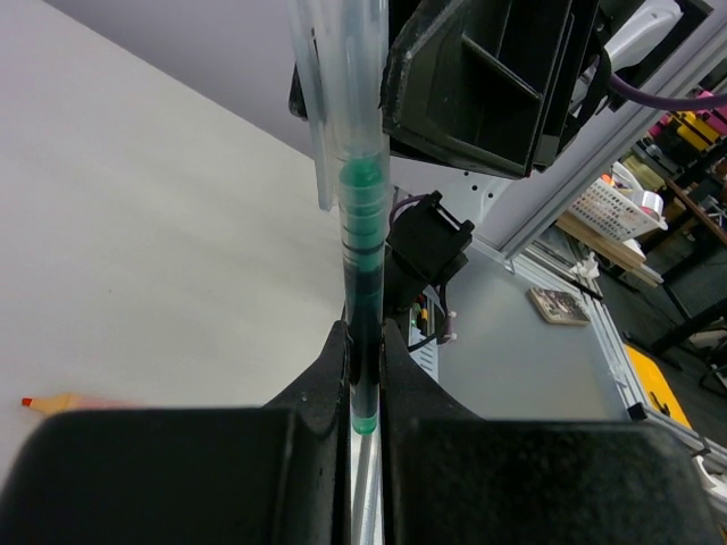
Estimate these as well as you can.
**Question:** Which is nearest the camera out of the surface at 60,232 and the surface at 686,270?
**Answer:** surface at 60,232

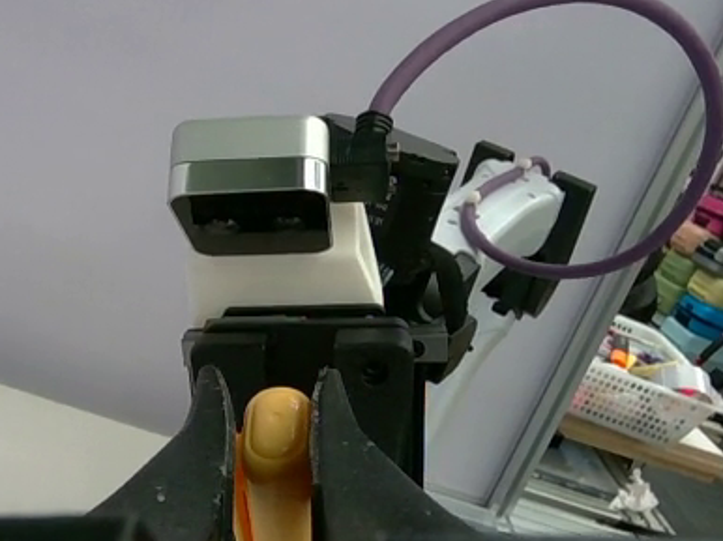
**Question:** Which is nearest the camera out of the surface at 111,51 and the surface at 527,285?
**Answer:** surface at 527,285

